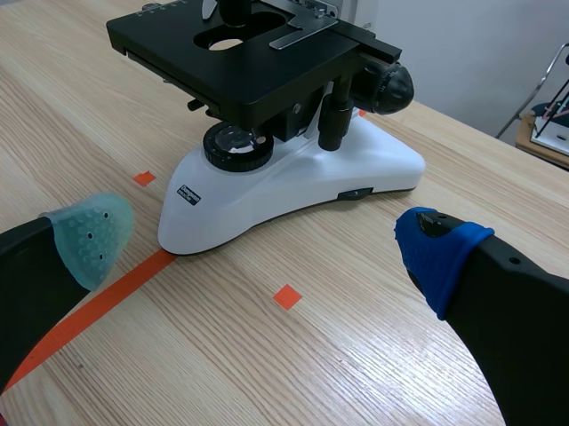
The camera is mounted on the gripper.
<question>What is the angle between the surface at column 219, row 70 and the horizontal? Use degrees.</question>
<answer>1 degree</answer>
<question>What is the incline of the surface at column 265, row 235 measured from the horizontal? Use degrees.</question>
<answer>0 degrees</answer>
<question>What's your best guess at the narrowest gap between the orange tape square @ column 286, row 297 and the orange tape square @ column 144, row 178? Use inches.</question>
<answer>8 inches</answer>
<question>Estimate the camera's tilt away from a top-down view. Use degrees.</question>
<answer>39 degrees</answer>
